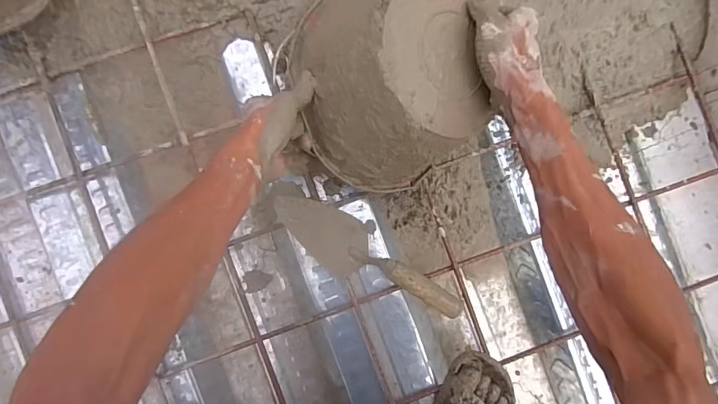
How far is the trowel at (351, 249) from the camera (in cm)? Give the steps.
Opposite edges: (277, 220), (461, 302)
Physical size ~ 28.1 cm
Apparent size = sqrt((461 - 277)**2 + (302 - 220)**2) = 201 px
Focal length ~ 420 px
Distance from the camera = focal length * physical size / apparent size = 420 * 28.1 / 201 = 58.7 cm
